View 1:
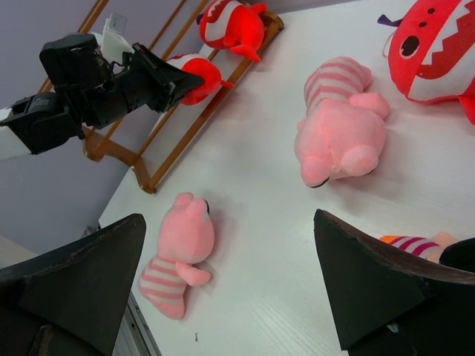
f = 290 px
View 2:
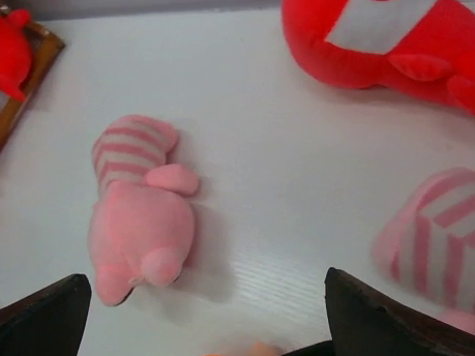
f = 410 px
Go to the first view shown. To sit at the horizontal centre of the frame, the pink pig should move left.
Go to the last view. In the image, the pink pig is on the left.
